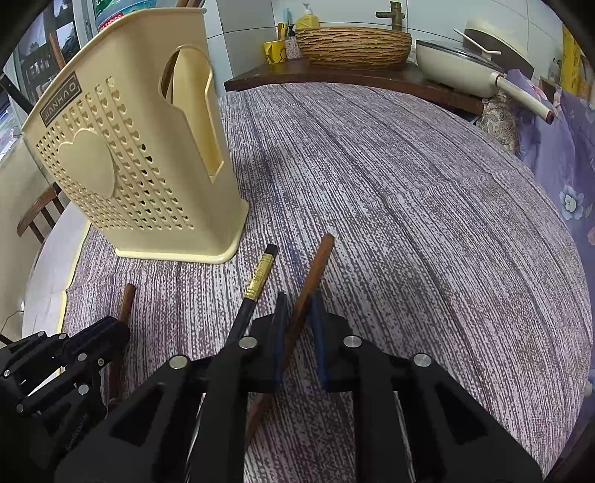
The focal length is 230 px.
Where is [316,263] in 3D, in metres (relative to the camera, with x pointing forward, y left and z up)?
(0.143, -0.012, -0.015)

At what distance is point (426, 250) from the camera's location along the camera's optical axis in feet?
0.466

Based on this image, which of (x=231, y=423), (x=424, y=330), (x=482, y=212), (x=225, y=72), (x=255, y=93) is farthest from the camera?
(x=225, y=72)

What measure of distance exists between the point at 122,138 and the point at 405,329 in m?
0.174

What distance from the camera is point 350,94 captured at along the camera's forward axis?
0.348m

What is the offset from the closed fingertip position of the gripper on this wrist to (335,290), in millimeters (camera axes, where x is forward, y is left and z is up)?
(4, -22, 7)

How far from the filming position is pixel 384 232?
155 millimetres

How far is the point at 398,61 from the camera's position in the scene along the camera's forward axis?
1.555 ft

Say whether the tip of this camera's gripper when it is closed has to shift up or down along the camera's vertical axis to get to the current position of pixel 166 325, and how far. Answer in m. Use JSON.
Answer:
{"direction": "down", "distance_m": 0.020}

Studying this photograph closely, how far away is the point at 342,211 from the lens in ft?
0.562

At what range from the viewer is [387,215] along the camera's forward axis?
0.164 meters

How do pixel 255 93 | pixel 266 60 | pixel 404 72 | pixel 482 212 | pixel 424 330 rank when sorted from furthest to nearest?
pixel 266 60 > pixel 404 72 > pixel 255 93 > pixel 482 212 > pixel 424 330

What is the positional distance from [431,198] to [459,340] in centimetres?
12.1

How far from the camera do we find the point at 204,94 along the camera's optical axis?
9.9 cm

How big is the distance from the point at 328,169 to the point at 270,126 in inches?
5.40

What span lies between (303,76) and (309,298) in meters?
0.630

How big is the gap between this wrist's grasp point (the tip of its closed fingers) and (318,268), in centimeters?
2.6

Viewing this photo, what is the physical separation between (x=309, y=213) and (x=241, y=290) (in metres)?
0.077

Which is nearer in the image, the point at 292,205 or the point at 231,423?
the point at 231,423

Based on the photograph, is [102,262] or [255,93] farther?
[255,93]

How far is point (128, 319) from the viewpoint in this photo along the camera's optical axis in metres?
0.129

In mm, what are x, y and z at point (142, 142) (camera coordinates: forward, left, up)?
(76, 68, 43)

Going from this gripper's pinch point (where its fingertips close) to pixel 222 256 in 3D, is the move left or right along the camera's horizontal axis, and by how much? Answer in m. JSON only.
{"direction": "left", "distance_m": 0.052}

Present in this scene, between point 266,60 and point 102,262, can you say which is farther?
point 266,60

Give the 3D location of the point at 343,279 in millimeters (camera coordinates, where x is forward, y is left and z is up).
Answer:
(137, -28, -24)

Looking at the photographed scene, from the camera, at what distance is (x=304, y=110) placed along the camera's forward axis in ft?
0.997

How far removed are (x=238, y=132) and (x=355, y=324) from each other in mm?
275
